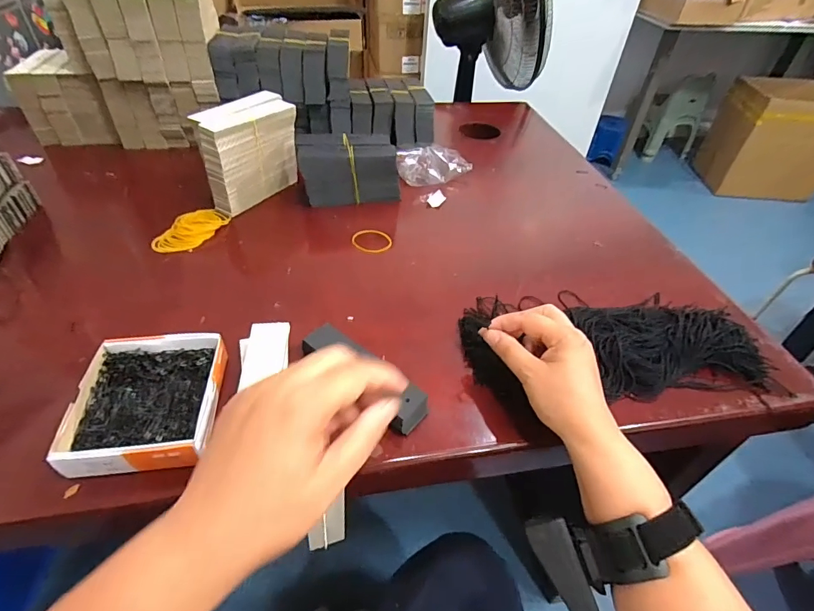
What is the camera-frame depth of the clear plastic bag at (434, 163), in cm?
67.7
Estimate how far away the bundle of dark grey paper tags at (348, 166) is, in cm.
59.8
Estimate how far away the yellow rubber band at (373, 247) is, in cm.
55.8
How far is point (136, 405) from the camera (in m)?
0.335
